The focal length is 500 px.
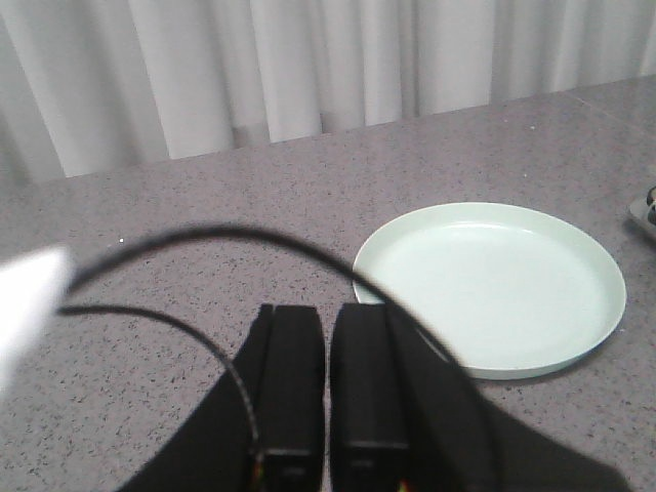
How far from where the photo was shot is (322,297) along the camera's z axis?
1.270 feet

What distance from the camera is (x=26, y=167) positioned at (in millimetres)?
675

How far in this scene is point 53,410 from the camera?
326 millimetres

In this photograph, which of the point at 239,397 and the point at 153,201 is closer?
the point at 239,397

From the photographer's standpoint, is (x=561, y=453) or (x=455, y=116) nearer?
(x=561, y=453)

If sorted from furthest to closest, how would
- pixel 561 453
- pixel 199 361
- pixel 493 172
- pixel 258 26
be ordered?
pixel 258 26
pixel 493 172
pixel 199 361
pixel 561 453

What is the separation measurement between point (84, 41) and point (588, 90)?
641 mm

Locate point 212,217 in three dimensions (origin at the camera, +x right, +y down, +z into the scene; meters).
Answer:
(-0.118, -0.006, 0.510)

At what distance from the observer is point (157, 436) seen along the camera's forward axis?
30.1 centimetres

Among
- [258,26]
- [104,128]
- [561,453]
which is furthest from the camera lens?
[104,128]

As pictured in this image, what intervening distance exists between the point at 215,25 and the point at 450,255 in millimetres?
400

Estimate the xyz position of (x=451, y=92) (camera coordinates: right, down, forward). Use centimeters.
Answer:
(16.5, -17.5, 67.7)

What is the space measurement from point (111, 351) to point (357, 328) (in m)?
0.315

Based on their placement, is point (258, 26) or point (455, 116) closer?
point (258, 26)

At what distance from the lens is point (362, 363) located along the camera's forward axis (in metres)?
0.094

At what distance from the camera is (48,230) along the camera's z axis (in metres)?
0.528

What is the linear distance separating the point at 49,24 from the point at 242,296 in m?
0.399

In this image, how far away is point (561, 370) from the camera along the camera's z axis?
12.05 inches

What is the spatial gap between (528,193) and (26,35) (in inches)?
21.63

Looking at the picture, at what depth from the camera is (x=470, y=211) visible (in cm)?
43.7

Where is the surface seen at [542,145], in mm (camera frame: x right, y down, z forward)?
(237, -87, 561)

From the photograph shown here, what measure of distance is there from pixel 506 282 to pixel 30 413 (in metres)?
0.337

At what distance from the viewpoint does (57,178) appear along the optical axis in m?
0.636
